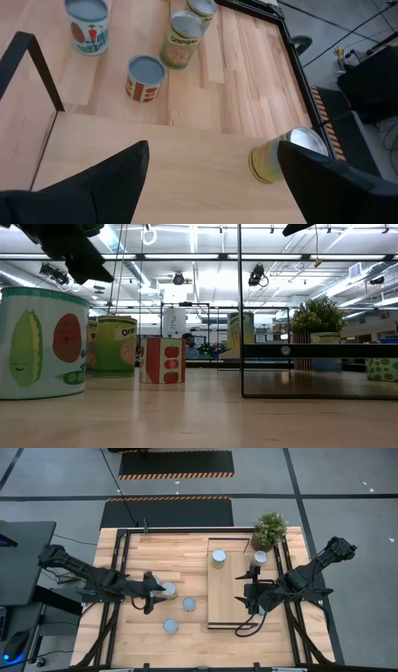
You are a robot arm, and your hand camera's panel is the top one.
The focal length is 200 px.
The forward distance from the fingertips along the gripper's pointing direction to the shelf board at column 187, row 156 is 17.5 cm.
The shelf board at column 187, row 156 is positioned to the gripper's left.
